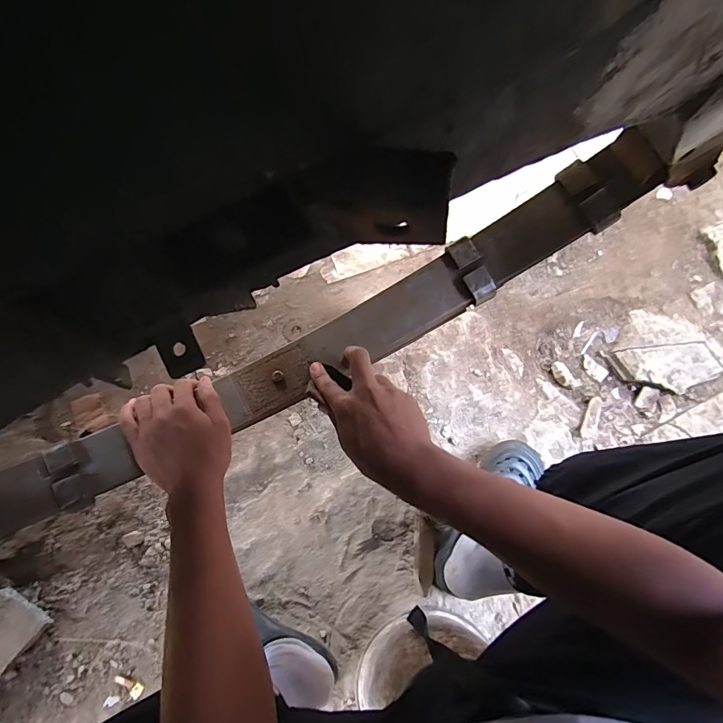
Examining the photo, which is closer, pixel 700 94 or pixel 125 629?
pixel 700 94

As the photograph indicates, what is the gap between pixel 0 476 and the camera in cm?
39.7

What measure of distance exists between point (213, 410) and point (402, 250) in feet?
1.788

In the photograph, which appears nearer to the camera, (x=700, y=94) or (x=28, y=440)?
(x=700, y=94)

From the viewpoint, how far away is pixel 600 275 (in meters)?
0.908

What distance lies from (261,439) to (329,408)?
29.1cm

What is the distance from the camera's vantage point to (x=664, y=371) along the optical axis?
2.748 feet

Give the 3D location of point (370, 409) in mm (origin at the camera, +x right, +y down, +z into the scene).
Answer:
(6, 49, 412)

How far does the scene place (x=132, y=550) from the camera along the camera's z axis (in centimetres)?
62.8

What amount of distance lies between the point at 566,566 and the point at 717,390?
0.737 m

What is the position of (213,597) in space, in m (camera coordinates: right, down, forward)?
(-0.130, 0.206, 0.340)

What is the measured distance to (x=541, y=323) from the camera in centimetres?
86.0

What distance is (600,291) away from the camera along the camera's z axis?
0.905m

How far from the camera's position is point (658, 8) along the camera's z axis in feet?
0.643

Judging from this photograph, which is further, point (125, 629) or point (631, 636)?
point (125, 629)

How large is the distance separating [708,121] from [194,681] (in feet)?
1.821

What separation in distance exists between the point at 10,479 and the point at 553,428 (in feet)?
2.604

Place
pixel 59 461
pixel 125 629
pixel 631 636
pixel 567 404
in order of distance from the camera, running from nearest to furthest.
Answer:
pixel 631 636
pixel 59 461
pixel 125 629
pixel 567 404

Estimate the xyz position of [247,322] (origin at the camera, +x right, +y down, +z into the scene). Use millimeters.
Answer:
(-215, -68, 778)

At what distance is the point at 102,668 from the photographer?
591mm

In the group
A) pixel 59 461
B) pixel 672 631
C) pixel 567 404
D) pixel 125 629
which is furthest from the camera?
pixel 567 404

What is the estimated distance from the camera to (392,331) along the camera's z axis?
52.2 cm

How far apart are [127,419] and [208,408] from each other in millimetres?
91
